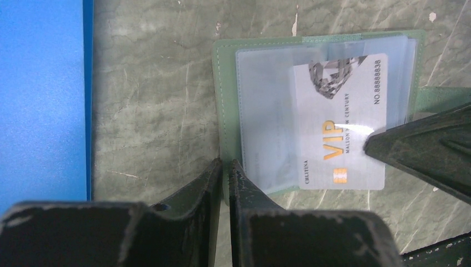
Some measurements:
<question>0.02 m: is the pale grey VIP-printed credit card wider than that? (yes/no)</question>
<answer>yes</answer>
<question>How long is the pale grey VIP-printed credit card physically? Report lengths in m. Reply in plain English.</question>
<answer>Taking its longest dimension, the pale grey VIP-printed credit card measures about 0.083 m.</answer>
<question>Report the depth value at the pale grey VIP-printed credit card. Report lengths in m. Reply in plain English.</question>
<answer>Measured from the camera, the pale grey VIP-printed credit card is 0.147 m away.</answer>
